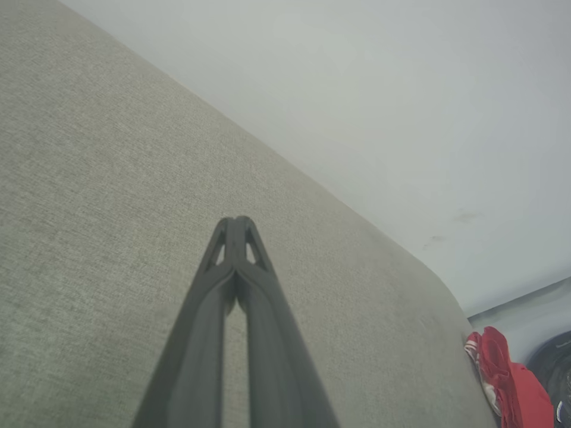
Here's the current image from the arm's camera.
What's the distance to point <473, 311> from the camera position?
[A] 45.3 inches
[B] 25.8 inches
A
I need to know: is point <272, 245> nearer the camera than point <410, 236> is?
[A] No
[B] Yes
B
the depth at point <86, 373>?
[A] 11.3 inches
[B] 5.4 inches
B
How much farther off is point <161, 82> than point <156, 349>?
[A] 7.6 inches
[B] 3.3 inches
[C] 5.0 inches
A
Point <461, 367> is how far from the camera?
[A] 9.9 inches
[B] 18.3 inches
B
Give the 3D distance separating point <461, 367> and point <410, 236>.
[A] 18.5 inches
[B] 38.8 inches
A
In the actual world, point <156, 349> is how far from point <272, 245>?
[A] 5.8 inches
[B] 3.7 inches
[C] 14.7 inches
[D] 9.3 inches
A
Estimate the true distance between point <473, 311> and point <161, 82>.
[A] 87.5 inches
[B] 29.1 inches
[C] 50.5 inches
C
